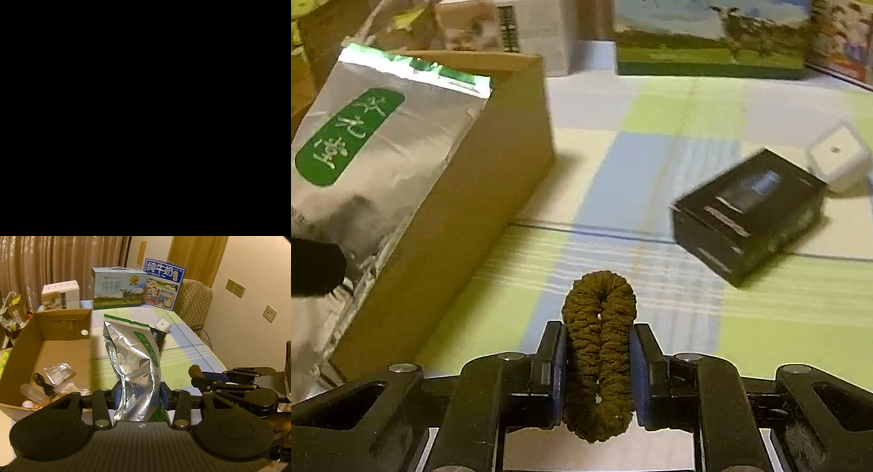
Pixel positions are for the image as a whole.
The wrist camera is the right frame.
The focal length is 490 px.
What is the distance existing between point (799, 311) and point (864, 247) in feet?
0.35

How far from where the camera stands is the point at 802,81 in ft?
2.12

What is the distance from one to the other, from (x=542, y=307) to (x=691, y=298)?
120mm

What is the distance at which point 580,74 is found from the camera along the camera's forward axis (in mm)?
712

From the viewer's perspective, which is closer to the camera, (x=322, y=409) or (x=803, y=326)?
(x=322, y=409)

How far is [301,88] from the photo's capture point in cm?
111.6

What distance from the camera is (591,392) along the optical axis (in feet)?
0.39

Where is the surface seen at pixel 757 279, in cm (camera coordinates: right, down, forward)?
(14.6, 3.7, 39.7)

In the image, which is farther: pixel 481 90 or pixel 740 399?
pixel 481 90

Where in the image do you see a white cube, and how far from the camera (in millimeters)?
[841,156], 443 millimeters

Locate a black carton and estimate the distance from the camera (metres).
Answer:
(751, 216), 0.388 metres

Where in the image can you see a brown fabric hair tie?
(599,355)

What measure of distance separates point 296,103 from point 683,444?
129.1cm

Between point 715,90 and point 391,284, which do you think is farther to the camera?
point 715,90

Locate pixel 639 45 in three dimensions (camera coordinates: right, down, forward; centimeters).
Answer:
(8.0, -26.6, 65.5)

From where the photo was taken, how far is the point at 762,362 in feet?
1.10

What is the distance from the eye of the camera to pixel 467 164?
1.259 feet

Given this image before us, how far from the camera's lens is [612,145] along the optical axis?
561 millimetres

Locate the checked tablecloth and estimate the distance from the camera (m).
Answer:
[765, 322], 0.362 m

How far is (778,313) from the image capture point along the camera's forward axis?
0.37m

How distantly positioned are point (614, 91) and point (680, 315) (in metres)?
0.38
